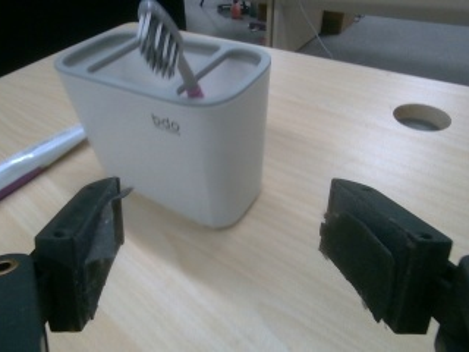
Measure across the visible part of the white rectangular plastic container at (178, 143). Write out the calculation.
Physical span ≈ 14.3 cm
Opposite edges: (80, 118), (264, 136)
Span in the image = √((264 - 80)² + (136 - 118)²) = 185 px
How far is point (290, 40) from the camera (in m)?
1.76
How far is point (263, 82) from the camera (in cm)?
18.7
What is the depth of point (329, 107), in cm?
34.8
